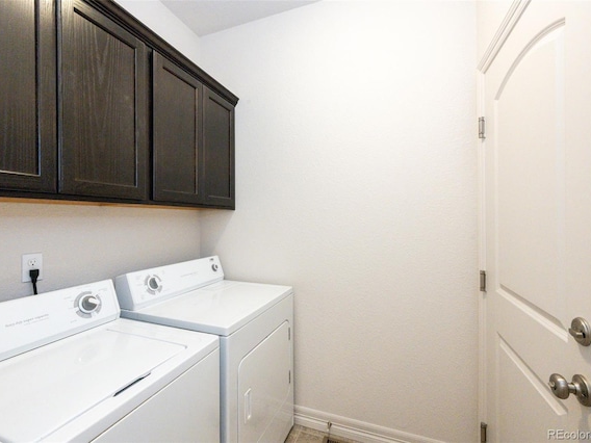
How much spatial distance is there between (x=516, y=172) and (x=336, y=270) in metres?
1.04

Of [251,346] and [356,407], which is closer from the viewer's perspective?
[251,346]

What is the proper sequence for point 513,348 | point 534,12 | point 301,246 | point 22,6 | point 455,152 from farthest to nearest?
point 301,246 > point 455,152 > point 513,348 > point 534,12 > point 22,6

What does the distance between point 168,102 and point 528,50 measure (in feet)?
5.05

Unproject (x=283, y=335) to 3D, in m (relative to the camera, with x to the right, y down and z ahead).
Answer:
(-0.08, 0.70, 1.66)

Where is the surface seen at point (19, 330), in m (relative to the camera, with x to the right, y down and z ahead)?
(-0.98, 0.39, 0.91)

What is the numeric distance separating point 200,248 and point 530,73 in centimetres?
210

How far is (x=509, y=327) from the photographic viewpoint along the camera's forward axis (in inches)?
46.8

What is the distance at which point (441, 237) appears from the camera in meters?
1.60

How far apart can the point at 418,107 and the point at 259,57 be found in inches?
46.0

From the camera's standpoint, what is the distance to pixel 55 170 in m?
0.89

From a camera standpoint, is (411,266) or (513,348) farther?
(411,266)

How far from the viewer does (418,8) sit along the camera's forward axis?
1622 millimetres

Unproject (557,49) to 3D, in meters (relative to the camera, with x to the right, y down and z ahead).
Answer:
(0.79, -0.52, 0.86)

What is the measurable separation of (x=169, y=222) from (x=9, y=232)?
86cm

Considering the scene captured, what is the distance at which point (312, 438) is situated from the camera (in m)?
1.73

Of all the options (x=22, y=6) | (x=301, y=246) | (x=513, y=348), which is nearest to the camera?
(x=22, y=6)

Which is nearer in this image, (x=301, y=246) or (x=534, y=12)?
(x=534, y=12)

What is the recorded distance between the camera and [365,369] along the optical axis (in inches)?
68.3

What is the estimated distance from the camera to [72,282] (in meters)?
1.25

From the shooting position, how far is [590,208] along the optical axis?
726 mm

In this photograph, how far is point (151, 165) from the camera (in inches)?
50.2

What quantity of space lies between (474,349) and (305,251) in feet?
3.60
